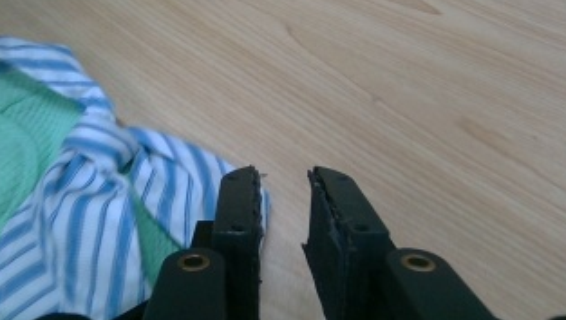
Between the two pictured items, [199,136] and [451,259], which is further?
[199,136]

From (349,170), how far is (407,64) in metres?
0.06

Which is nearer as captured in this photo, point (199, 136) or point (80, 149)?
point (80, 149)

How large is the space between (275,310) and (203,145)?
0.07m

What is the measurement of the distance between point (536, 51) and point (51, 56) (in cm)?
21.8

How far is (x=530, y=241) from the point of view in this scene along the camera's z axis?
148 mm

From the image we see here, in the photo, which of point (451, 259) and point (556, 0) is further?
point (556, 0)

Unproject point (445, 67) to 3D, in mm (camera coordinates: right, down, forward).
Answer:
(73, -41, 185)

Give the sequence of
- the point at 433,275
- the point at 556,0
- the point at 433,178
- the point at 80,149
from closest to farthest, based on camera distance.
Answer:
the point at 433,275 < the point at 80,149 < the point at 433,178 < the point at 556,0

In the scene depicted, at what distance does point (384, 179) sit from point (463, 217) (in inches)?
1.24

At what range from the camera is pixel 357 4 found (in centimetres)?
20.4

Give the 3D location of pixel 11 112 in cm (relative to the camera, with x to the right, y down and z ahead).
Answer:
(-11.5, -2.0, 15.8)

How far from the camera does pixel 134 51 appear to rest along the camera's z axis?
18.8 cm

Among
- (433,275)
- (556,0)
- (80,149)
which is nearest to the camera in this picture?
(433,275)

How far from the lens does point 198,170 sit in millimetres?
145

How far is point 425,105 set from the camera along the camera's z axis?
17.5 centimetres

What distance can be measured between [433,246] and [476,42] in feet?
0.34

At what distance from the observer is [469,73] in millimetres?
184

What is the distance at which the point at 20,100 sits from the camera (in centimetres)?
16.1

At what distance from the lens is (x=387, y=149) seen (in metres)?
0.17

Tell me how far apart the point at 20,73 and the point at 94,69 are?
0.103 ft

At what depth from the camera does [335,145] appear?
16.5 cm

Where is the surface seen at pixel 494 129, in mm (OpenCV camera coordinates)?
(87, -12, 170)
